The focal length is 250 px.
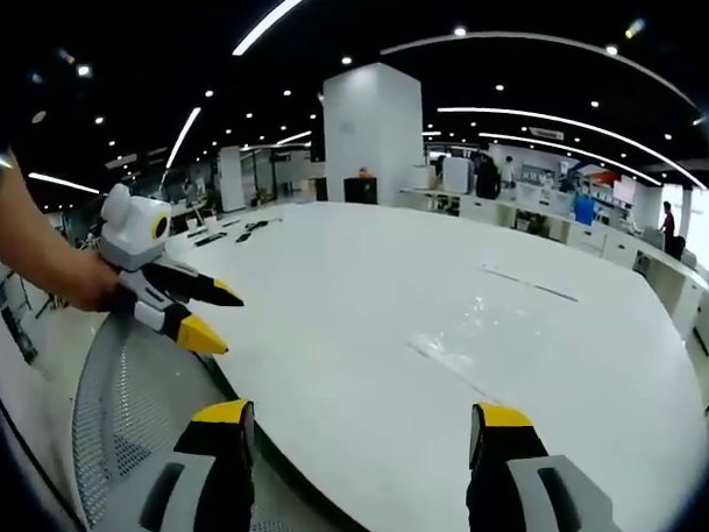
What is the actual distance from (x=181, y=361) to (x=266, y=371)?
12.8 cm

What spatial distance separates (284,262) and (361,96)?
9.773ft

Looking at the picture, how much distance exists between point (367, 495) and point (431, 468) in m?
0.063

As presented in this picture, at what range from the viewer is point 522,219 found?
3.839m

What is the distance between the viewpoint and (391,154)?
9.243ft

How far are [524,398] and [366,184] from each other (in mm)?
2789

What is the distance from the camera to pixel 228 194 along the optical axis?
18.294 ft

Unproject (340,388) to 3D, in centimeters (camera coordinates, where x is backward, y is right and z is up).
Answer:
(-26.0, -1.7, -14.1)

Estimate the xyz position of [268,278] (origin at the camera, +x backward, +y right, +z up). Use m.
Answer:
(-0.555, -0.203, -0.028)

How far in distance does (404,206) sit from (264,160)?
4.516 metres

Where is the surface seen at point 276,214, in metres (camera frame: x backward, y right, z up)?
(-1.407, -0.467, 0.312)

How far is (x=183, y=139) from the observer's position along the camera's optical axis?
13.024 ft

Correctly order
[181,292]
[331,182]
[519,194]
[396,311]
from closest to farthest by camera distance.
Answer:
[181,292]
[396,311]
[519,194]
[331,182]

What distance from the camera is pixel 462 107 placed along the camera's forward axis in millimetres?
3666

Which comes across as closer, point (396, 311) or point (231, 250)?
point (396, 311)

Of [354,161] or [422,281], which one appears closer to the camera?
[422,281]

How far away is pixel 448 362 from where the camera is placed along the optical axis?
0.287 meters

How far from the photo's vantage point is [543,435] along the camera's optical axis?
154 mm

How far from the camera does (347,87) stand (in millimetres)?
2733

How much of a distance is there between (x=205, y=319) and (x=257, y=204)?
6.094 meters

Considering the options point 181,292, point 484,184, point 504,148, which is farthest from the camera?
point 504,148

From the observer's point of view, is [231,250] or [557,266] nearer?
[557,266]

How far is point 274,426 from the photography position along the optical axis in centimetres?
20.7
